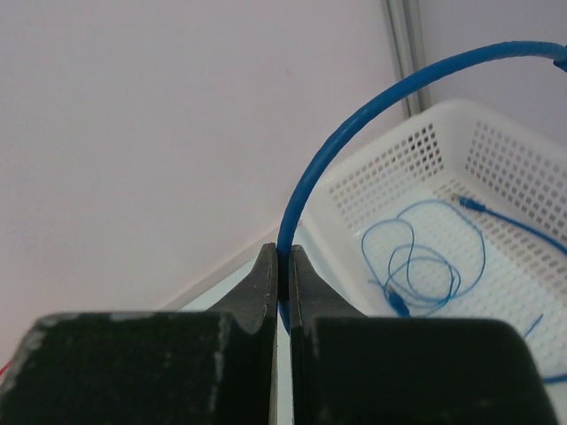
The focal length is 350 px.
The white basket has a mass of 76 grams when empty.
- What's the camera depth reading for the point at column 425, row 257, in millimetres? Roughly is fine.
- 444 mm
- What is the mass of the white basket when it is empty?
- 76 grams
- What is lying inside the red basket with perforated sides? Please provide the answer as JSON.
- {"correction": "The basket with perforated sides is white, not red.", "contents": "thin blue cables"}
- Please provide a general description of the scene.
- A black gripper holds a blue cable that arcs up towards the right side of the view. Behind it, a white basket with perforated sides contains further thin blue cables, one of which is looped. The surrounding surfaces are pale and plain.
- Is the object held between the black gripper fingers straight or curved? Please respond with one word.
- Curved
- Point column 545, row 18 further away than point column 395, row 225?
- no
